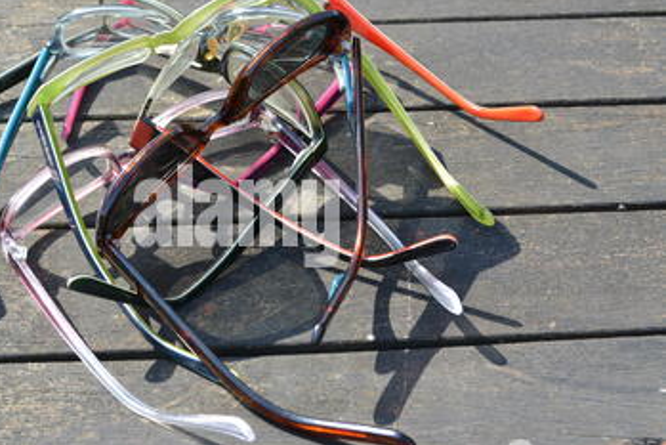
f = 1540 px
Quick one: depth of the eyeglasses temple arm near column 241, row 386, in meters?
Its depth is about 0.614 meters.

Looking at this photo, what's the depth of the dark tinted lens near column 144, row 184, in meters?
Around 0.643 meters.

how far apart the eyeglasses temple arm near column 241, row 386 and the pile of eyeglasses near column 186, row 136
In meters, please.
Roughly 0.109 meters.

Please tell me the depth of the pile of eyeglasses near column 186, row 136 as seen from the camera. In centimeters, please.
It's about 64.5 centimeters away.

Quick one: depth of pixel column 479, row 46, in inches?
About 31.5 inches from the camera.

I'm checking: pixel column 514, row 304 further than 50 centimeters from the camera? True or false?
true

